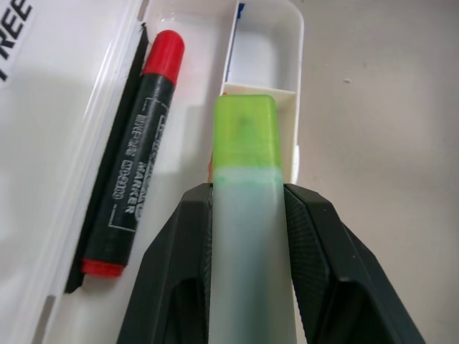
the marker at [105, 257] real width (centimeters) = 1.5
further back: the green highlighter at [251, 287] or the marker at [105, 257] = marker
